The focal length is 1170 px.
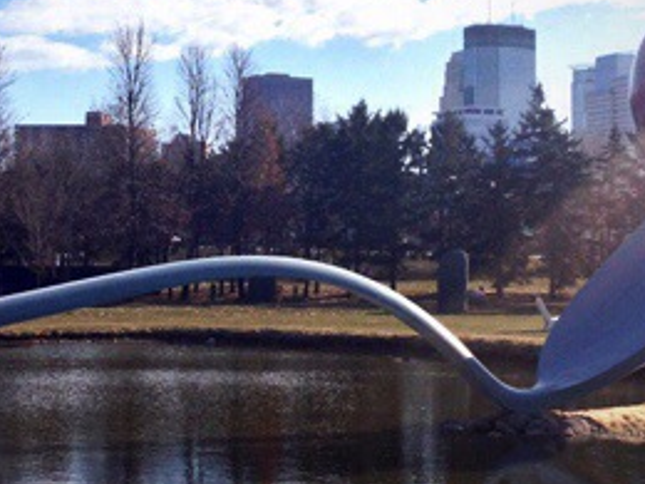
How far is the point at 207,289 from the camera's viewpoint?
163ft

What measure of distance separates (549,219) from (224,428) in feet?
110

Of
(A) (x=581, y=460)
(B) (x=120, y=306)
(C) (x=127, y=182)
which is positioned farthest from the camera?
(C) (x=127, y=182)

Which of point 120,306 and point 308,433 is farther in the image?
point 120,306

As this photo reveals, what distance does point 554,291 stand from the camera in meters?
47.5

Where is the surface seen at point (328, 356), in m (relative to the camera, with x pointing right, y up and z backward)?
(0.12, -2.52, -26.31)

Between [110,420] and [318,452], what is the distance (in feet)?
11.7

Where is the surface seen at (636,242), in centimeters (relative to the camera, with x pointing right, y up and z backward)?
(415, 2, -1589)

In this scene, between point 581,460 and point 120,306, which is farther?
point 120,306

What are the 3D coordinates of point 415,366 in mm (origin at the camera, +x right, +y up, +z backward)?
(1900, -2545, -24617)

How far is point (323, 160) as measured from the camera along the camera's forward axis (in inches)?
1965

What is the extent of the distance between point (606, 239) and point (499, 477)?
33.5 metres

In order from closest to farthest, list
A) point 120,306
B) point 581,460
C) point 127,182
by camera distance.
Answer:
point 581,460
point 120,306
point 127,182

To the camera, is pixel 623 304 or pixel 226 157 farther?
pixel 226 157

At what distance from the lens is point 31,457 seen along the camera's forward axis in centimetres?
1386

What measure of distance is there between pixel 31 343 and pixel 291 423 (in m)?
13.2

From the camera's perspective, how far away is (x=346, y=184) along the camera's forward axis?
160 feet

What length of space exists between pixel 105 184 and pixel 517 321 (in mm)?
21635

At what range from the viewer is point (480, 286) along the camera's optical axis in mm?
51678

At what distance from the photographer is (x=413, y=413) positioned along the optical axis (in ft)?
59.6

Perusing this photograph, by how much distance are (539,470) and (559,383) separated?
171 cm

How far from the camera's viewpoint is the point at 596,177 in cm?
5046

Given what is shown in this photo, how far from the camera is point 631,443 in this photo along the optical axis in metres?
15.6
